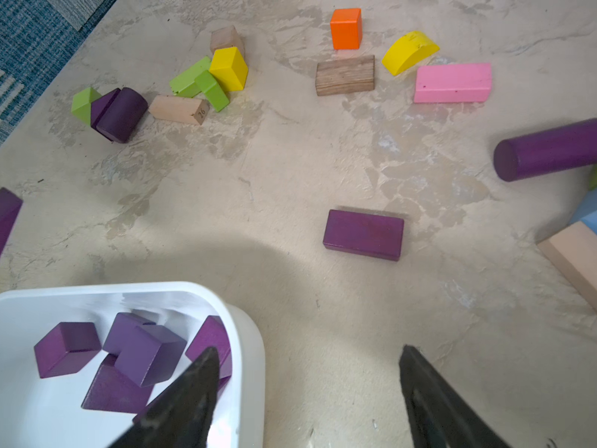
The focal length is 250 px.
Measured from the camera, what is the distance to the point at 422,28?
26.5cm

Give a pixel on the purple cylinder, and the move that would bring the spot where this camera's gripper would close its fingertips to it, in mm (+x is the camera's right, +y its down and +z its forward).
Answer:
[554, 149], offset (171, -98, 68)

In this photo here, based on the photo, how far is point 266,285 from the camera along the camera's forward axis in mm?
218

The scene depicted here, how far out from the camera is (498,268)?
174mm

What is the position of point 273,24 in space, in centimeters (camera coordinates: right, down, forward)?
(-3.3, -24.7, 33.6)

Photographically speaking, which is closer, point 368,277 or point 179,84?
point 368,277

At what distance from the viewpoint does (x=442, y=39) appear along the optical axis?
0.253 m

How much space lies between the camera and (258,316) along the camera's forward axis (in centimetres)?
21.1

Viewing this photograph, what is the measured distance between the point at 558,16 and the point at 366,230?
271mm

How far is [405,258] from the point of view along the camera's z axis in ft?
0.637

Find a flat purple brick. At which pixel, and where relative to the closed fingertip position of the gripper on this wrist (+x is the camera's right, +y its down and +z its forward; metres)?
(363, 235), offset (0.046, -0.042, 0.099)

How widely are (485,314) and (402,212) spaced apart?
0.088 meters

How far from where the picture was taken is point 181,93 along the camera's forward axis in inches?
12.59

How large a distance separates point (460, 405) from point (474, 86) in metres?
0.237

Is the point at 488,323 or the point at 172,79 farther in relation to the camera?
the point at 172,79

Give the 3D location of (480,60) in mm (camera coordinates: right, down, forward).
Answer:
(175, -146, 233)

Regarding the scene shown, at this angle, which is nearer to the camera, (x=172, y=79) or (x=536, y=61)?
(x=536, y=61)

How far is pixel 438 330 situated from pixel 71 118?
53.3 centimetres

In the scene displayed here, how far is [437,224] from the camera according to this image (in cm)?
19.5
